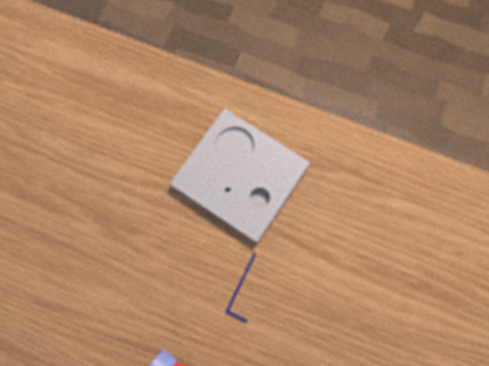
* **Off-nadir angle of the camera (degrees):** 13 deg
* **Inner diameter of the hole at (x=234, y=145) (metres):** 0.035m
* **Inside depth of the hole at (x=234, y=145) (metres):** 0.004m
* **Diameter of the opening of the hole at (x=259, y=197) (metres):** 0.018m
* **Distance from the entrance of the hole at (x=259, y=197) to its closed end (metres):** 0.009m
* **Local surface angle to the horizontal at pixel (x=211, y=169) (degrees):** 1 deg
